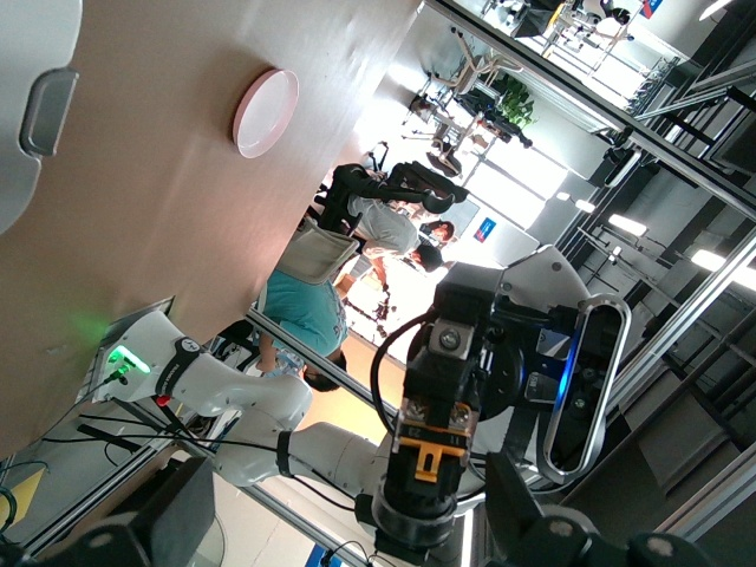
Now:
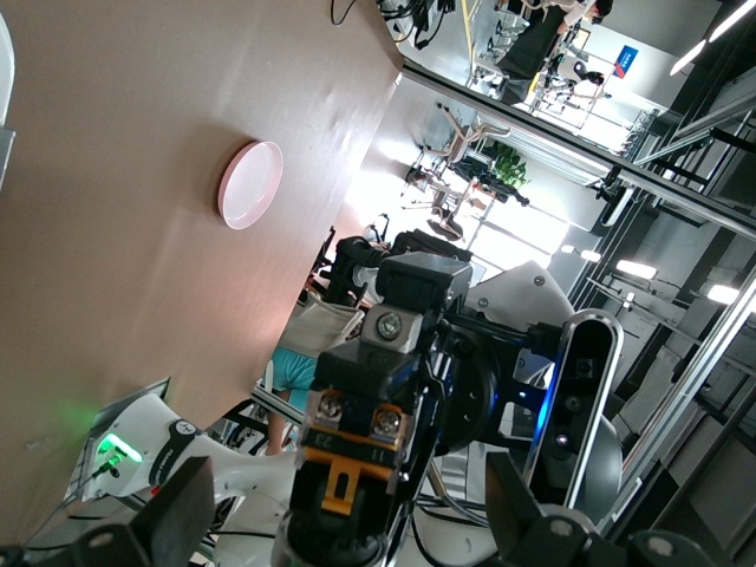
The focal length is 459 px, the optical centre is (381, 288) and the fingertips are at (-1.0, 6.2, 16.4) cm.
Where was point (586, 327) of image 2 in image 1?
[600, 311]
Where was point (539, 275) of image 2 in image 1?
[556, 262]
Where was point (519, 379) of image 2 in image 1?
[541, 352]
